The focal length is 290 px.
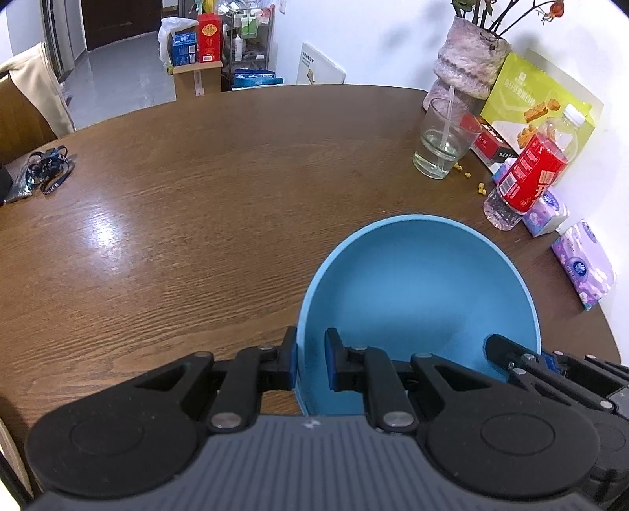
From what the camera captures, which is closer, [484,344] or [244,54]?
[484,344]

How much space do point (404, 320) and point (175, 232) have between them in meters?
0.253

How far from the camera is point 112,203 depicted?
30.8cm

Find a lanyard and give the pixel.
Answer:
(47, 169)

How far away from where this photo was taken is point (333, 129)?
1.482ft

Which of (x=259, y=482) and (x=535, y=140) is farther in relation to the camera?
(x=535, y=140)

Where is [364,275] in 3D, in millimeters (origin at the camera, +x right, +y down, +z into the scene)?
(31, 7, 183)

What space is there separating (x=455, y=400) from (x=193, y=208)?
0.330 m

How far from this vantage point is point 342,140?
439 millimetres

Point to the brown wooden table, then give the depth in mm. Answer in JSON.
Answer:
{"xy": [197, 220], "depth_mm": 314}

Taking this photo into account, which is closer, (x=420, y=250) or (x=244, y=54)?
(x=420, y=250)

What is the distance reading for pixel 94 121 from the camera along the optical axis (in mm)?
1564

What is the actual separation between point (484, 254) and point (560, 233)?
1.563 ft

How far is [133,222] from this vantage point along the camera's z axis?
0.299 m

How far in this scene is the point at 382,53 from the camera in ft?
2.483

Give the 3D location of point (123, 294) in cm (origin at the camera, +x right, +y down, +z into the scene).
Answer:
(-19.5, 3.1, 25.4)

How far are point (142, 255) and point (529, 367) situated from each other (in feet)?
1.138

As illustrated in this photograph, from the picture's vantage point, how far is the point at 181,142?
382mm

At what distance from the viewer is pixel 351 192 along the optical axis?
37.7 cm

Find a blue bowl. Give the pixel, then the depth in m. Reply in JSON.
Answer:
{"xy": [416, 291], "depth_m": 0.194}
